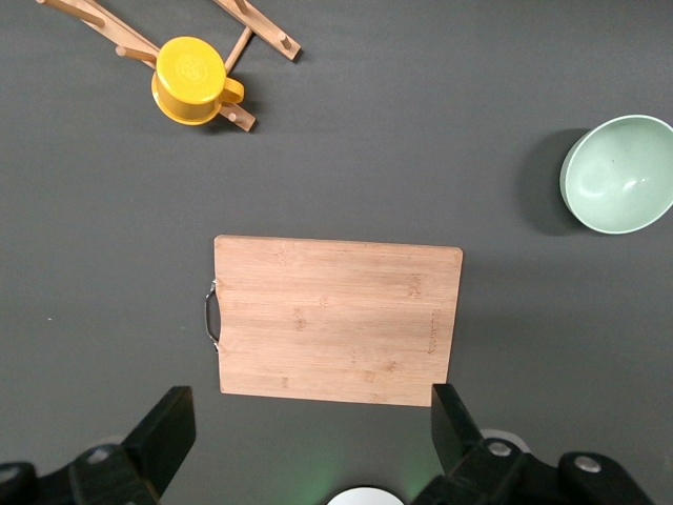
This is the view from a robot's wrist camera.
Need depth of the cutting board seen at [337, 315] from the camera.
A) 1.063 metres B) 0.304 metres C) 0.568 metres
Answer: C
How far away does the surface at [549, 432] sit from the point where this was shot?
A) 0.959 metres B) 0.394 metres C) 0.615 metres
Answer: C
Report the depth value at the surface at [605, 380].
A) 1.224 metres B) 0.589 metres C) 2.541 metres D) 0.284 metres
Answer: B
